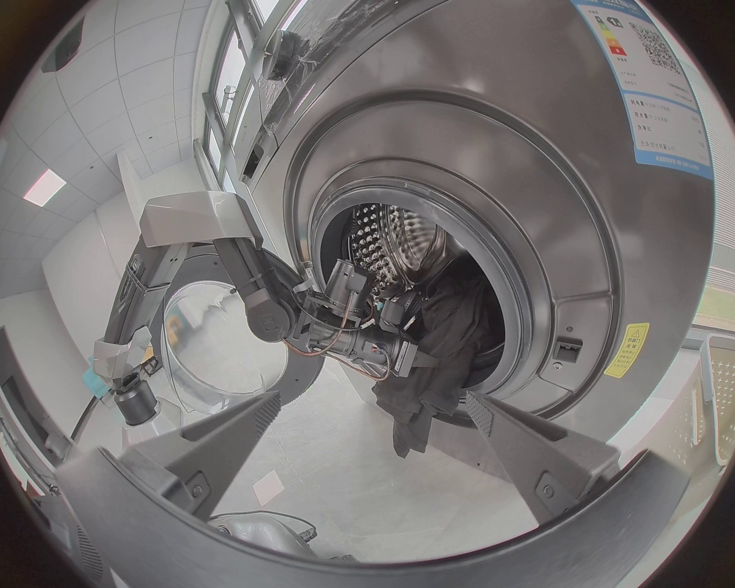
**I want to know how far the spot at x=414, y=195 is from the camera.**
About 144mm.

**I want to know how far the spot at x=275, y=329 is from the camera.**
About 217mm.

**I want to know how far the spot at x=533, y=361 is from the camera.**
About 142mm.

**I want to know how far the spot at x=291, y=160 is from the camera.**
About 210mm.

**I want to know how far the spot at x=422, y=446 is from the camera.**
About 255mm.

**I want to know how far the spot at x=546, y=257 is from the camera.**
About 102mm.

